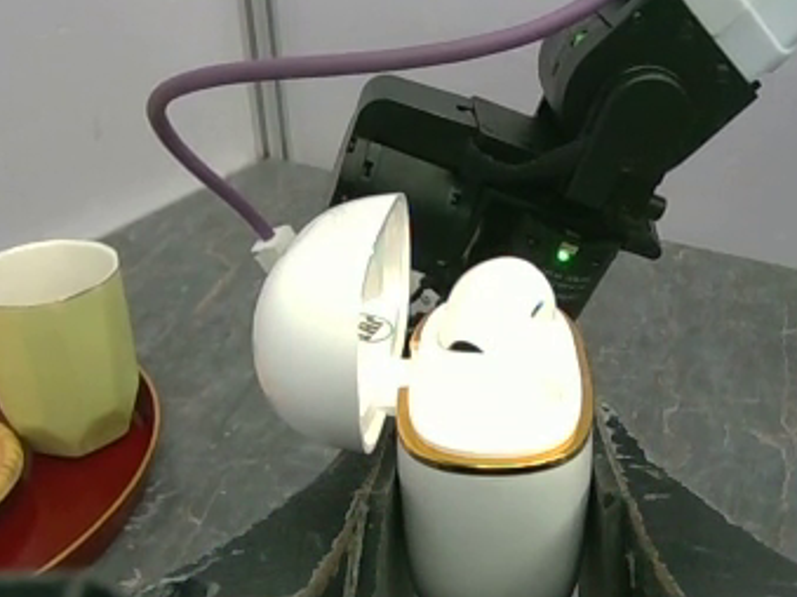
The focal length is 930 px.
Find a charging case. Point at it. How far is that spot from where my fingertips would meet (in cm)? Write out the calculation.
Where the fingertips would meet: at (501, 418), depth ≈ 14.9 cm
Charging case: at (485, 393), depth ≈ 11.0 cm
Forward = object depth - fingertip depth = 11.0 - 14.9 = -3.9 cm
Right of the fingertips ≈ -0.1 cm
Down from the fingertips ≈ -0.8 cm
Total distance = sqrt(forward^2 + right^2 + down^2) = sqrt((-3.9)^2 + (-0.1)^2 + (-0.8)^2) = 4.0 cm
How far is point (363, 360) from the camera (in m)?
0.108
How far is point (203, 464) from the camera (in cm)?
55.0
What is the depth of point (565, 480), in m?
0.104
